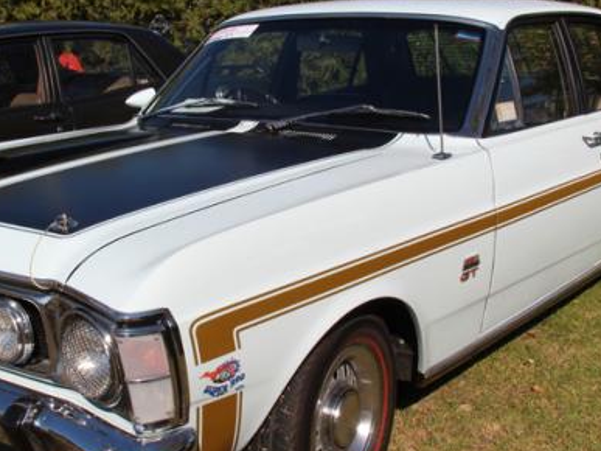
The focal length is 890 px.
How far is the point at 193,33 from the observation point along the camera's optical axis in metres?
10.9

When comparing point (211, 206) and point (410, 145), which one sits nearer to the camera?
point (211, 206)

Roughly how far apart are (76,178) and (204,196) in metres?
0.58

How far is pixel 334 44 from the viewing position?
13.2 feet

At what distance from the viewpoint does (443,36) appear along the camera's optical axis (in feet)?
12.6

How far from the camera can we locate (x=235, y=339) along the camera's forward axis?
2432 mm

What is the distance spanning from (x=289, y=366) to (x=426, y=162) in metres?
1.04

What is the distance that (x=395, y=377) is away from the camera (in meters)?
3.23

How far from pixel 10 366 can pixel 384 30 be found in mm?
2198

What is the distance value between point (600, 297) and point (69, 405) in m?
3.63

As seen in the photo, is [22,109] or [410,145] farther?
[22,109]

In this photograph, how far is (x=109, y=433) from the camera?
2.33m

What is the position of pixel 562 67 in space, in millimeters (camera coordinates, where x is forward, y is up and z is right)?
(4234, 738, 1225)

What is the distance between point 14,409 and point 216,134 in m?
1.68

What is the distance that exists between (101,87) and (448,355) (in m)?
3.84

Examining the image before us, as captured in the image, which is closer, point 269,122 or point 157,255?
point 157,255

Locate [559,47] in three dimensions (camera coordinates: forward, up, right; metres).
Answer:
(4.28, 0.84, 1.23)

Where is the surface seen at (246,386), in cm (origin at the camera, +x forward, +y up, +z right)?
(249, -45, -15)

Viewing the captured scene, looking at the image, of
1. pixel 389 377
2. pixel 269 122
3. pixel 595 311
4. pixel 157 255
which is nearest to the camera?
pixel 157 255

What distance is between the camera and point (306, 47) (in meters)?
4.11

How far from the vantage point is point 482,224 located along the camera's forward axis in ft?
11.0

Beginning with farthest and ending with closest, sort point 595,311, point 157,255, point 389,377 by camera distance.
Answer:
point 595,311, point 389,377, point 157,255

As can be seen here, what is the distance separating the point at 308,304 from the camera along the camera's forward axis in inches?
104
